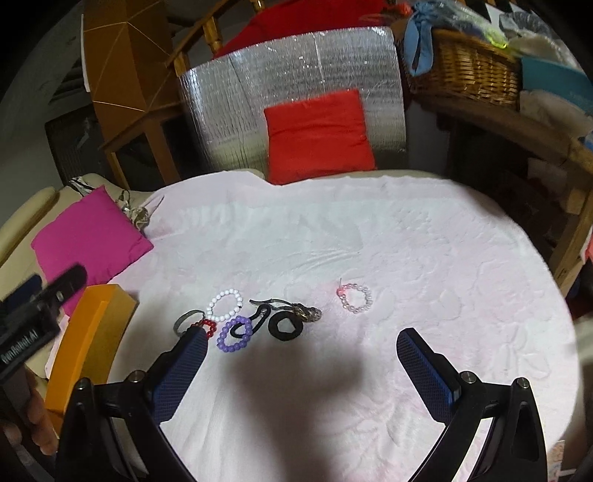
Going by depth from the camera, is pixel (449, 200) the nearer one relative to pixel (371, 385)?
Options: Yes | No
No
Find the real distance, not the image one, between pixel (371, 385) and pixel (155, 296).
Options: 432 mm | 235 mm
432 mm
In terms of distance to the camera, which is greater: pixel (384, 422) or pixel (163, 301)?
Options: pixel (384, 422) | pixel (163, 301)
pixel (163, 301)
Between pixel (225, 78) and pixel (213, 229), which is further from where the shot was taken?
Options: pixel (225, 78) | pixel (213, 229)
pixel (225, 78)
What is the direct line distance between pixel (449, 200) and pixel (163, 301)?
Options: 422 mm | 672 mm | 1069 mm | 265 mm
672 mm
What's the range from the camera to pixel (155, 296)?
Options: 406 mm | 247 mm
406 mm
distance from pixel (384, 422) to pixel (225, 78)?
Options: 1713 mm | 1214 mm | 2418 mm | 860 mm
1214 mm
